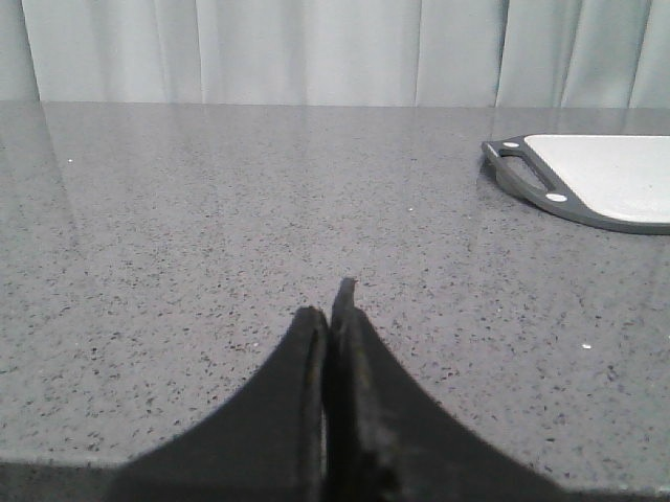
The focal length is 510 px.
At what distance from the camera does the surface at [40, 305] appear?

27.9 cm

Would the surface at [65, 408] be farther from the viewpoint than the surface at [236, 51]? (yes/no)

no

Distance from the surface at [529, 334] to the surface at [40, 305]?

25.6 cm

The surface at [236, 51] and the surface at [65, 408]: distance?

61.9 cm

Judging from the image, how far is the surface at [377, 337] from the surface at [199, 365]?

15.3 cm

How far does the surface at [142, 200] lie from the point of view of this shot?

42.1 cm

